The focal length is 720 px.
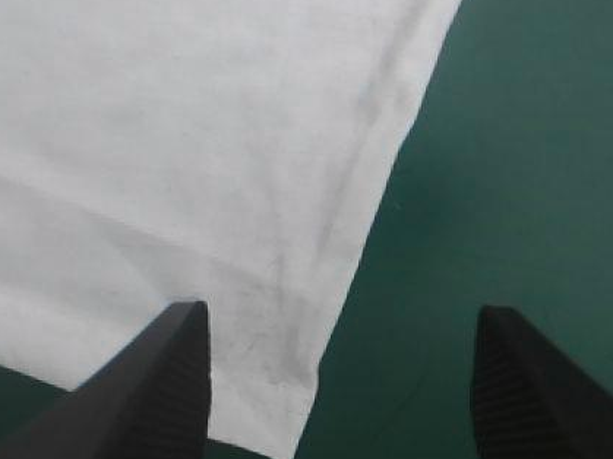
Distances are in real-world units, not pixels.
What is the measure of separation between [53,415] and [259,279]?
0.137 metres

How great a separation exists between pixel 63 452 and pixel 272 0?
0.147m

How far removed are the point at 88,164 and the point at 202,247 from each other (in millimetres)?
41

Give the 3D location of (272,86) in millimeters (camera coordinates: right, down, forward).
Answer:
(-9, -40, 199)

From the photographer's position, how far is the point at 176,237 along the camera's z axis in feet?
0.724

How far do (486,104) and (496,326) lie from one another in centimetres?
11.6

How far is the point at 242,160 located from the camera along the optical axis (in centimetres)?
20.9

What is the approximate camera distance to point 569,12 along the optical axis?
0.204 meters

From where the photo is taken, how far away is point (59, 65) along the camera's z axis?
20.8 cm

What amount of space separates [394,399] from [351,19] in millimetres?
115

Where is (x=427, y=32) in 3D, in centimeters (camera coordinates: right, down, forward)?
(3.5, -5.7, 20.5)

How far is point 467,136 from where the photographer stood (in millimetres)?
212

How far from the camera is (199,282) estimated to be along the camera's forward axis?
0.732ft

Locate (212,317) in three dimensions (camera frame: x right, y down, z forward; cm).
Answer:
(-2.8, 2.7, 22.4)

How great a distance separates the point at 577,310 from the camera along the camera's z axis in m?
0.219

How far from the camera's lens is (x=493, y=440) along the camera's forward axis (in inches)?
4.32

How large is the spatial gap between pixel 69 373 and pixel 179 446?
13.1 cm

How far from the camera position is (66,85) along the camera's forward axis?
0.209 m
